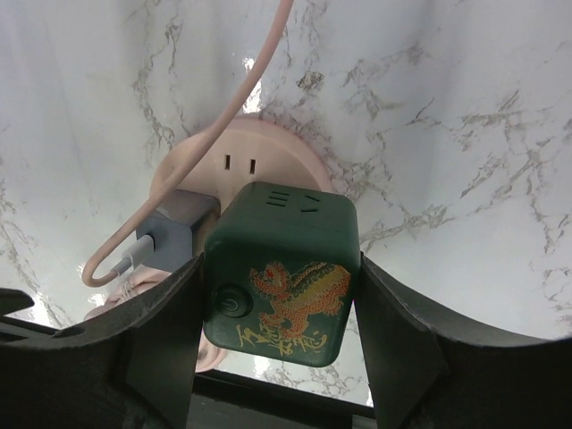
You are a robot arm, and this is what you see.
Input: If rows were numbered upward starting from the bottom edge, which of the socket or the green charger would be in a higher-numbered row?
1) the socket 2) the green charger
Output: 1
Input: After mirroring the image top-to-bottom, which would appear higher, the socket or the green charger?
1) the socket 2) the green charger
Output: 2
